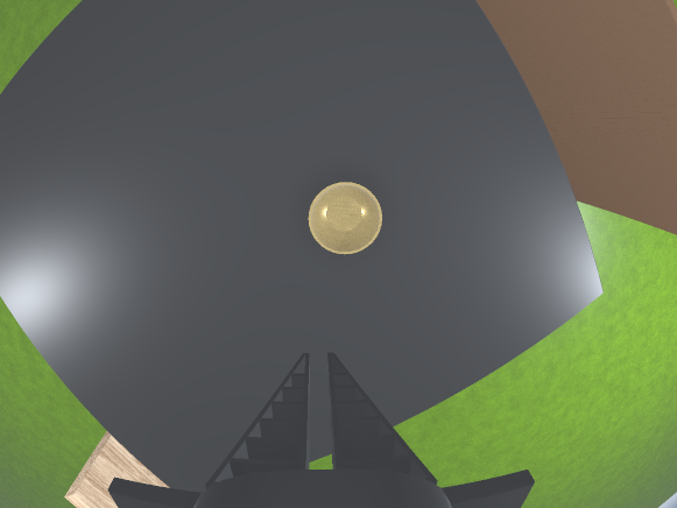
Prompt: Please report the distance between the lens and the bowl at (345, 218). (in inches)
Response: It's roughly 18.2 in from the lens.

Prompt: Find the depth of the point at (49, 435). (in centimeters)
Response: Maybe 149.8 cm.

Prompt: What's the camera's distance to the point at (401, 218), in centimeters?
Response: Around 46.9 cm.

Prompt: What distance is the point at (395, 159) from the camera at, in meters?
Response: Looks like 0.446 m.

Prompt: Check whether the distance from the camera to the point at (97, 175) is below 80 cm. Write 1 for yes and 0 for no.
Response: 1

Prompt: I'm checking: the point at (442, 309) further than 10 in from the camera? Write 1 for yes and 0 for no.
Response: 1

